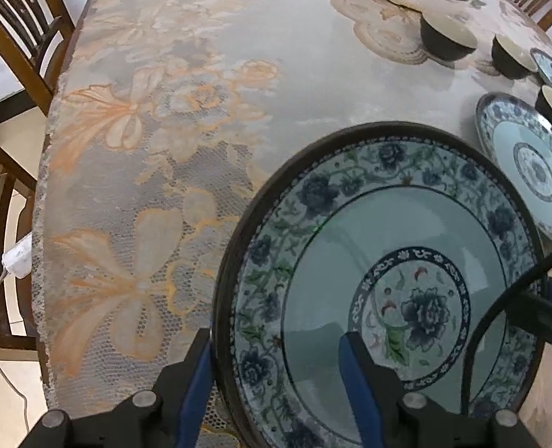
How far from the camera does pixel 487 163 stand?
132 mm

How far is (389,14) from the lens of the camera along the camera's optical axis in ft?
0.891

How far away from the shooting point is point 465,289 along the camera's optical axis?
134 mm

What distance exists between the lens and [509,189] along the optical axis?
0.428ft

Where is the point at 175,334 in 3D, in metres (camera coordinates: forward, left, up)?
(0.136, 0.047, -0.050)

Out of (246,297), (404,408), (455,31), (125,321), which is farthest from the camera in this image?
(455,31)

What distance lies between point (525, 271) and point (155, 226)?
0.197 metres

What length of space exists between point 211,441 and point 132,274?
0.089 metres

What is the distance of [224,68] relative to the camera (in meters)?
0.208

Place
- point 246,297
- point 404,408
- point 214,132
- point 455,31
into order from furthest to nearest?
point 455,31
point 214,132
point 246,297
point 404,408

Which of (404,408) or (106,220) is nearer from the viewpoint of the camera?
(404,408)

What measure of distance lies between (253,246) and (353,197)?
4.7 centimetres

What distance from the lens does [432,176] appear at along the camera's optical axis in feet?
0.444

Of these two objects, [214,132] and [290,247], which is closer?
[290,247]

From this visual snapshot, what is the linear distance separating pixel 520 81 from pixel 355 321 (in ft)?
1.164

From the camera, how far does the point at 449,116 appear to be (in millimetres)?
212

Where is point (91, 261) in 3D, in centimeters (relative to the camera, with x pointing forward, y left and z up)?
(14.6, 9.6, -1.7)

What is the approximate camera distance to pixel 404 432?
0.061 m

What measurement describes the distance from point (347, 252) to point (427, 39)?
0.235m

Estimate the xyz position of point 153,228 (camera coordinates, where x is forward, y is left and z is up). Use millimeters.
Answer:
(156, 63, -2)

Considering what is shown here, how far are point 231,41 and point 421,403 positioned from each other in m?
0.257

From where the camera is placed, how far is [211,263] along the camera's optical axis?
0.151m

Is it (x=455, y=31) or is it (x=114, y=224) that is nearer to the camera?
(x=114, y=224)
